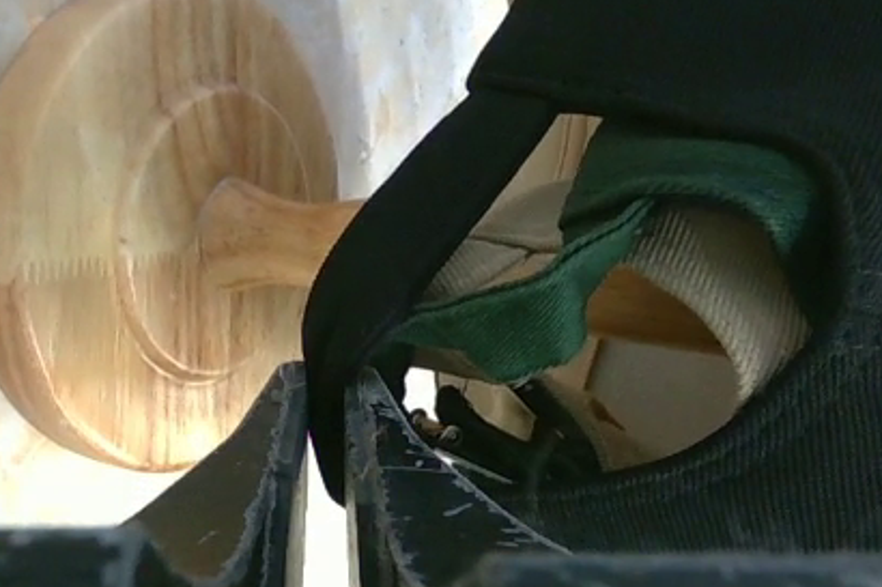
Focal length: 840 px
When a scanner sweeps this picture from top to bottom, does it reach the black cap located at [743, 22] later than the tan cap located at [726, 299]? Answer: no
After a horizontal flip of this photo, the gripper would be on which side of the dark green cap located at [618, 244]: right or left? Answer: right
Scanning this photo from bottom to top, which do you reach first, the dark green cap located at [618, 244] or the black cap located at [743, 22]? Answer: the dark green cap
